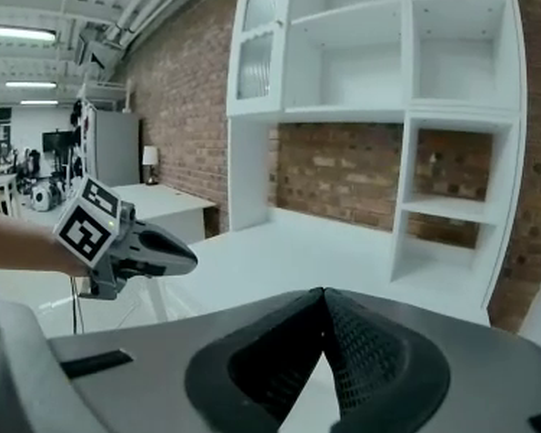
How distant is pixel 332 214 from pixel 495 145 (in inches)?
28.75

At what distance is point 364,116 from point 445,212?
1.323 ft

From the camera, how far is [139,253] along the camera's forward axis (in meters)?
0.29

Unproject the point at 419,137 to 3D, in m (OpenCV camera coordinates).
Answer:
(0.552, -0.290, 0.656)

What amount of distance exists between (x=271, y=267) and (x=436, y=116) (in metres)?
0.66

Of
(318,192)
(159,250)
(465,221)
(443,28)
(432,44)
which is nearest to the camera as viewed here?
(159,250)

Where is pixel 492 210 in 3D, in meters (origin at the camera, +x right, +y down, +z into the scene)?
(0.591, 0.006, 0.400)

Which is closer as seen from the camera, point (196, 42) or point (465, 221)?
point (465, 221)

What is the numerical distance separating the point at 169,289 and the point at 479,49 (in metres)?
1.34

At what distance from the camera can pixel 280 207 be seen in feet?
3.98

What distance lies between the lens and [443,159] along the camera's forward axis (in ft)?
2.03

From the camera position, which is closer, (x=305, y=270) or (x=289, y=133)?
(x=305, y=270)

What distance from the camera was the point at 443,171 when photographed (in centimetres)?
62.8

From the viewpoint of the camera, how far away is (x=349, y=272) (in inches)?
26.54

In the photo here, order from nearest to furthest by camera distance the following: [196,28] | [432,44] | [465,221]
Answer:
[432,44] → [465,221] → [196,28]

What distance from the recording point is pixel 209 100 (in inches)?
57.05

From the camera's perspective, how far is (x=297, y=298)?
106 mm

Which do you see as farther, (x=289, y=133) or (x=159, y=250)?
(x=289, y=133)

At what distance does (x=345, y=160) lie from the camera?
0.89 meters

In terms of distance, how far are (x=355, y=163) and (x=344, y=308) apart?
881mm

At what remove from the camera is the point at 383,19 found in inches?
17.70

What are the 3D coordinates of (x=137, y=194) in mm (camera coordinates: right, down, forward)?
(-1138, -160, 1812)

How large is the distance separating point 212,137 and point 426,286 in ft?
4.93
